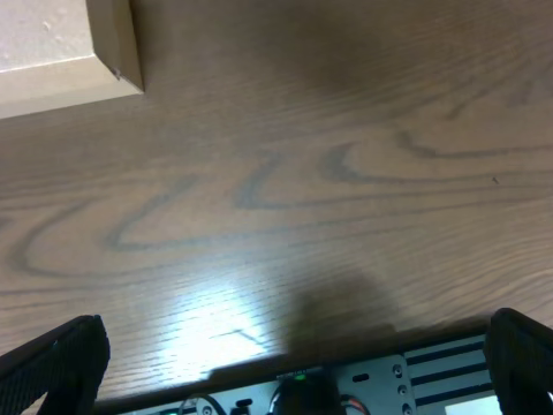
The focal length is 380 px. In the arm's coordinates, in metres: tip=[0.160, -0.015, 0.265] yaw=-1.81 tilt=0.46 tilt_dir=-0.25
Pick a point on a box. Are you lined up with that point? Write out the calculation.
Box: pixel (23, 57)
Going straight down, the gripper lands at: (285, 250)
Gap right in the image ≈ -0.191 m
Gap up in the image ≈ 0.148 m
Image right, in the arm's axes = (cos(yaw), sin(yaw)) = (cos(-1.81), sin(-1.81)) = (-0.237, -0.972)
Image up, in the arm's axes = (-sin(yaw), cos(yaw)) = (0.972, -0.237)
Move = gap right * image right + gap up * image up = -0.191 * (-0.237, -0.972) + 0.148 * (0.972, -0.237) = (0.189, 0.151) m
Goal = tip + move = (0.160, -0.015) + (0.189, 0.151) = (0.349, 0.136) m
Length of the move = sqrt(0.189^2 + 0.151^2) = 0.242 m
Lined up (within 0.02 m)? 0.242 >= 0.02, so no
